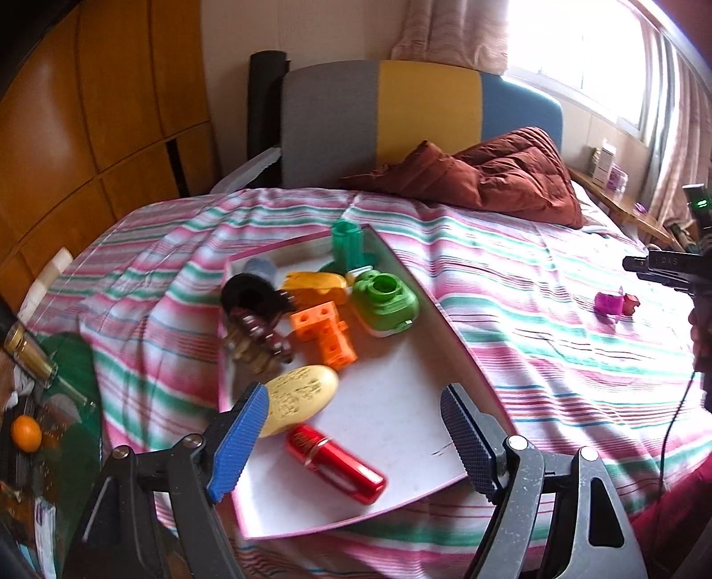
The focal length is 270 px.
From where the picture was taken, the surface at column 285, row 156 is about 91.8 centimeters away.
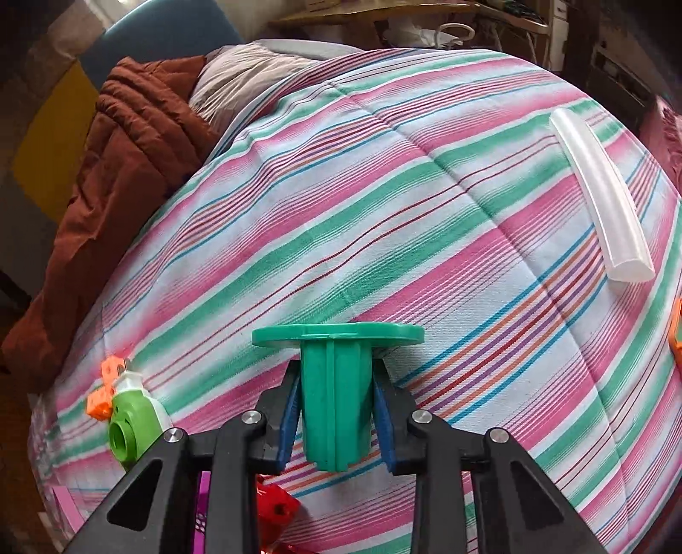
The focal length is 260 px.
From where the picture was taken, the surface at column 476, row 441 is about 6.7 centimeters away.
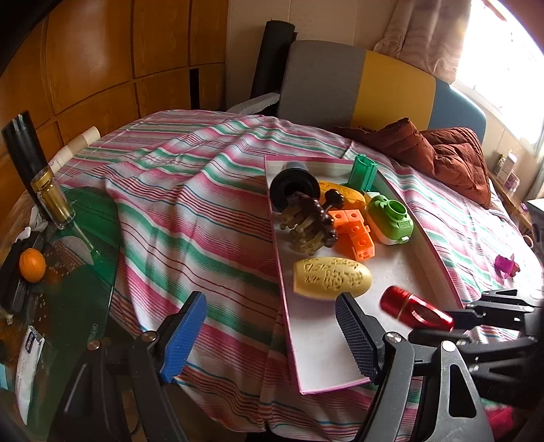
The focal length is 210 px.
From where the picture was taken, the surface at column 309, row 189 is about 22.2 centimeters away.
